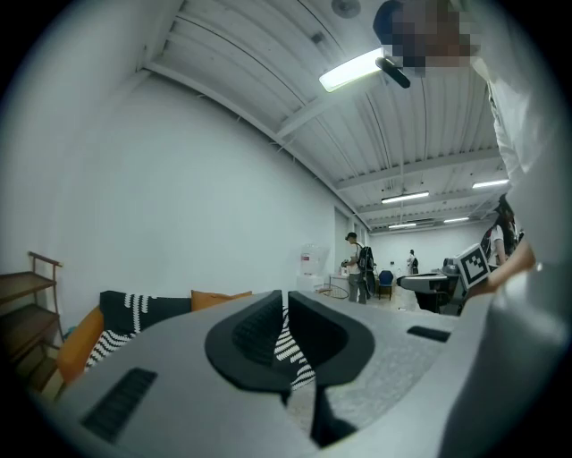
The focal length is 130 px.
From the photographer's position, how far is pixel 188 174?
1.002 metres

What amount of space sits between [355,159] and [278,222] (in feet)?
6.343

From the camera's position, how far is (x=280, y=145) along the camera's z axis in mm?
1981

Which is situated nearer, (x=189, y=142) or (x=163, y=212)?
(x=163, y=212)

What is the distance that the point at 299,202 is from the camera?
2199 mm

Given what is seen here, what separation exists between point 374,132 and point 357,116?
0.422 meters

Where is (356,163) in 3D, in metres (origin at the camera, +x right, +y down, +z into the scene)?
(1.403, -1.236, 2.325)

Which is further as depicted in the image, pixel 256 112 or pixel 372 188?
pixel 372 188

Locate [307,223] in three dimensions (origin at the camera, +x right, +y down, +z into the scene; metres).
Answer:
(0.395, -0.043, 2.300)

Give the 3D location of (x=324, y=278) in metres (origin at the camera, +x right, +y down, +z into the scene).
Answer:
(0.806, 1.080, 2.552)

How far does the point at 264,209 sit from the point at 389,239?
225.74 inches

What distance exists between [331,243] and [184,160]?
2930 mm

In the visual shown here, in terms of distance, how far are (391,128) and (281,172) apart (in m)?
1.833

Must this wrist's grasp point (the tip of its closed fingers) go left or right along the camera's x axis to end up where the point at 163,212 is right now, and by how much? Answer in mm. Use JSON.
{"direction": "left", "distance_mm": 973}

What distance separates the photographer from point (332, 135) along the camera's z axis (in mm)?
1787

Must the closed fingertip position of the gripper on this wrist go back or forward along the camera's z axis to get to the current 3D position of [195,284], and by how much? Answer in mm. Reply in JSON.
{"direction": "forward", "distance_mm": 842}

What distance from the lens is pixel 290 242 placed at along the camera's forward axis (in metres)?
1.912

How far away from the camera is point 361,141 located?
1.794 meters

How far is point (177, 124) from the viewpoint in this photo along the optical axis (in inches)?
35.38

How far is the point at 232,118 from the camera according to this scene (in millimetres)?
1375

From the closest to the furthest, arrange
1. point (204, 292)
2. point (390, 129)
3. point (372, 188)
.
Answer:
point (204, 292) < point (390, 129) < point (372, 188)

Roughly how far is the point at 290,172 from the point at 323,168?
0.918 meters

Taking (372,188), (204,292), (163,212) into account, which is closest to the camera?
(163,212)

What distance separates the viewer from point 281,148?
201.4cm

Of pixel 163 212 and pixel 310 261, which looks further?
pixel 310 261

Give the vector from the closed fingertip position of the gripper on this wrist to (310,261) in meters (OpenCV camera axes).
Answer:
(0.366, 0.479, 1.801)

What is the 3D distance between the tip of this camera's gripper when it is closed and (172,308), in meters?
1.198
